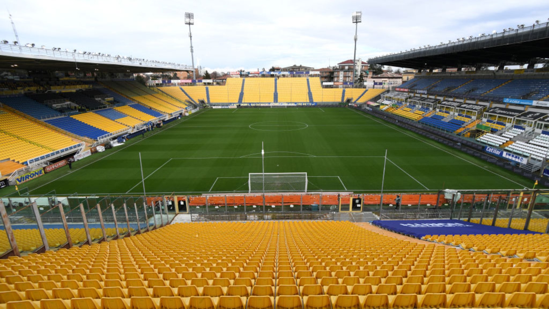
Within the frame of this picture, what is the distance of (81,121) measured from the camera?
127 feet

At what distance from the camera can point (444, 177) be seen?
2342cm

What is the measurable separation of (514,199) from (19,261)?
21.5 m

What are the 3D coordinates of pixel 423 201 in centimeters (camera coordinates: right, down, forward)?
(1075, 340, 1880)

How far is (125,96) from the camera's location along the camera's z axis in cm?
5647

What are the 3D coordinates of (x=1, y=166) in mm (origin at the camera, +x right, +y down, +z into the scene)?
(-25221, 1101, 23984)

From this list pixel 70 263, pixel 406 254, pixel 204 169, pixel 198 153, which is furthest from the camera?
pixel 198 153

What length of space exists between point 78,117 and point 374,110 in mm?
57849

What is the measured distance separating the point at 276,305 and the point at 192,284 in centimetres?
190

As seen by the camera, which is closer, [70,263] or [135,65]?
[70,263]

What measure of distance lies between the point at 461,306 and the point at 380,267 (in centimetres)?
202

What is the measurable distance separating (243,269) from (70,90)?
54.5m

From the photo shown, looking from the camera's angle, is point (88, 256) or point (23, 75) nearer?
point (88, 256)

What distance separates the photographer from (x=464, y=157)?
28875 millimetres

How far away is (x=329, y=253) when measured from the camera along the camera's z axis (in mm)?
8352

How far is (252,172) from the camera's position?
995 inches

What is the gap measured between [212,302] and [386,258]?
5102 millimetres

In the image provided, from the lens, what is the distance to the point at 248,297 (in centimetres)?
482

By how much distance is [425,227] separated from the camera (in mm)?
14688

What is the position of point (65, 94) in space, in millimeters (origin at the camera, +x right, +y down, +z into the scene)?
(-34894, -9992, 43344)

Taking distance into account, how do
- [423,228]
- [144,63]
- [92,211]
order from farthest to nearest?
[144,63]
[423,228]
[92,211]

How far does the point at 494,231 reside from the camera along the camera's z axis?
529 inches

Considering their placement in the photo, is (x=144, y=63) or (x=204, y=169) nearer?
(x=204, y=169)
